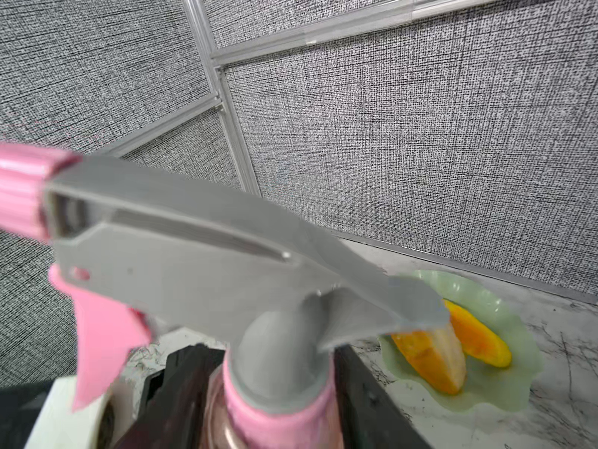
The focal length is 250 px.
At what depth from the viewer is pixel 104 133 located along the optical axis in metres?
0.483

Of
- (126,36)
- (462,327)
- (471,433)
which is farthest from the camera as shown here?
(126,36)

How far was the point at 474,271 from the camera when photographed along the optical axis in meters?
0.584

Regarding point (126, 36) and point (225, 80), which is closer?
point (126, 36)

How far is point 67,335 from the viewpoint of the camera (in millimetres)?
493

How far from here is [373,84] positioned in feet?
1.648

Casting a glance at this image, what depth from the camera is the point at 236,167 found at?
2.635 ft

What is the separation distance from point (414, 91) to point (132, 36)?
58.8 centimetres

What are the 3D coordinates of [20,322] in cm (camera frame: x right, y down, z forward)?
(-53.2, 17.6, 42.5)

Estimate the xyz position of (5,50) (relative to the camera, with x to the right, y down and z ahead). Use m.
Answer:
(-0.478, -0.264, 0.349)

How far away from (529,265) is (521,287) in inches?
1.75

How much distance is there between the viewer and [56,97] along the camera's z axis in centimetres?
41.0

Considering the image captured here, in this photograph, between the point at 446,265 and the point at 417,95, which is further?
the point at 446,265

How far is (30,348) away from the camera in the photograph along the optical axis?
0.444 m

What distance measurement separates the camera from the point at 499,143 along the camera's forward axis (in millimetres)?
455

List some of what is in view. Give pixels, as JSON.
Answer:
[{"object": "grey-and-pink nozzle", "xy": [193, 264]}]

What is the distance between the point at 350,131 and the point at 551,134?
12.43 inches

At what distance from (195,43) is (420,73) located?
0.541 m
